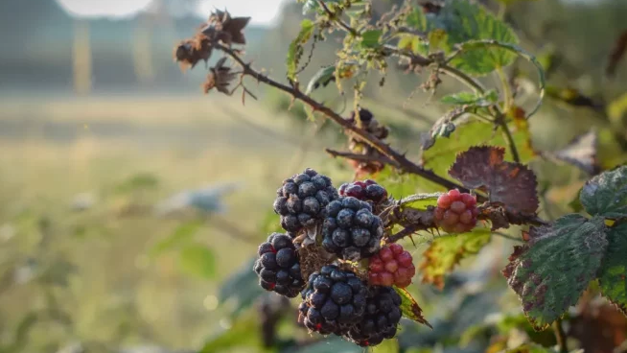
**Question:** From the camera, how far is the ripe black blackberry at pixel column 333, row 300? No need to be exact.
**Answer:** Roughly 0.19 meters.

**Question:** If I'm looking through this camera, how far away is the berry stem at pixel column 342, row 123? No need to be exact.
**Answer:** The depth is 0.22 meters.

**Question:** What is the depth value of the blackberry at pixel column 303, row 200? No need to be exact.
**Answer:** Its depth is about 0.19 meters.

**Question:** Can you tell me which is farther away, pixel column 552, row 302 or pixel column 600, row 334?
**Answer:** Pixel column 600, row 334, by depth.

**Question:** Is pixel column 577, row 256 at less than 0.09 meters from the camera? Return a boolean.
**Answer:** False

